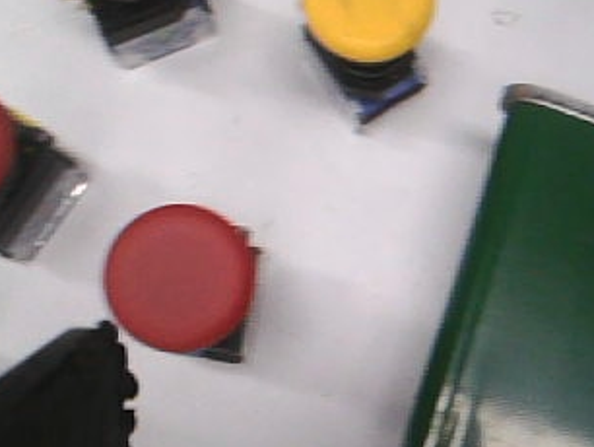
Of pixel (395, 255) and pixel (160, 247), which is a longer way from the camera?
pixel (395, 255)

